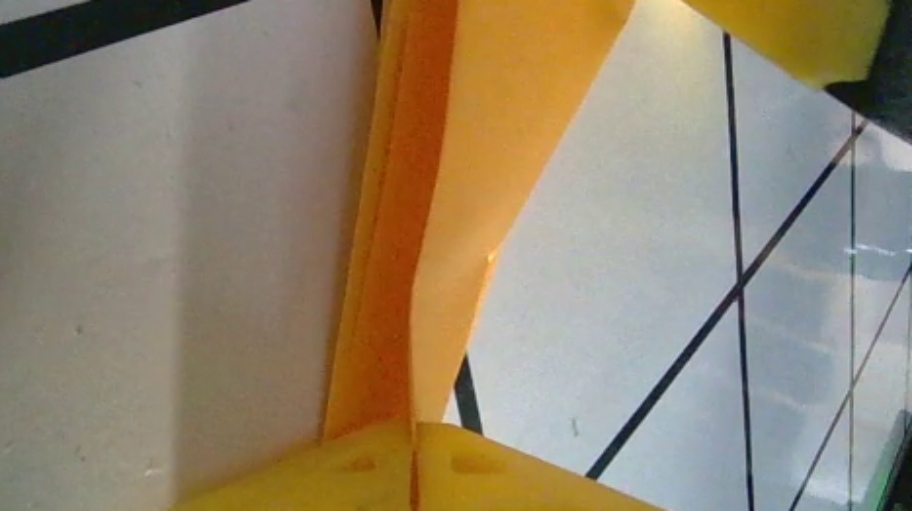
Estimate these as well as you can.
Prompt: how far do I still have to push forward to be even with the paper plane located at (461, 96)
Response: 2 centimeters

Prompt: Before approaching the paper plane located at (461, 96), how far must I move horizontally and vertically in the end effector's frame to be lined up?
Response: right: 1 centimeter / up: 4 centimeters

